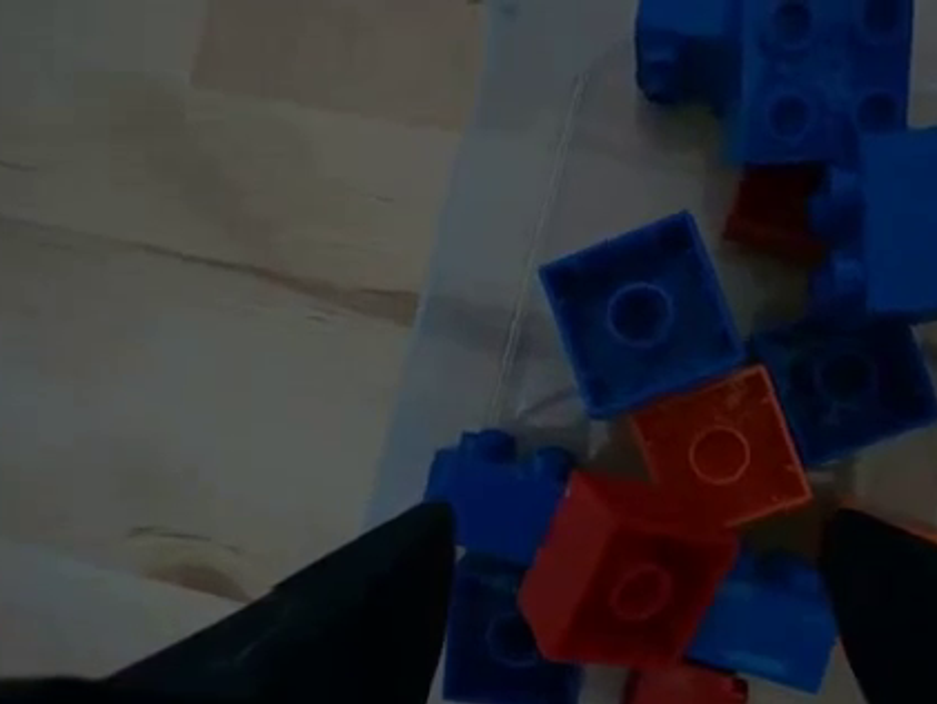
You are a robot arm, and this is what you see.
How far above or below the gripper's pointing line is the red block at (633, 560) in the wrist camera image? Down by 1.8 cm.
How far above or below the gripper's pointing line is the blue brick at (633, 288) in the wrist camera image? Up by 2.7 cm.
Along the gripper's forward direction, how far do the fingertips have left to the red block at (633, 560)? 2.0 cm.
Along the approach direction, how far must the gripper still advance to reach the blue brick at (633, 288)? 4.6 cm.
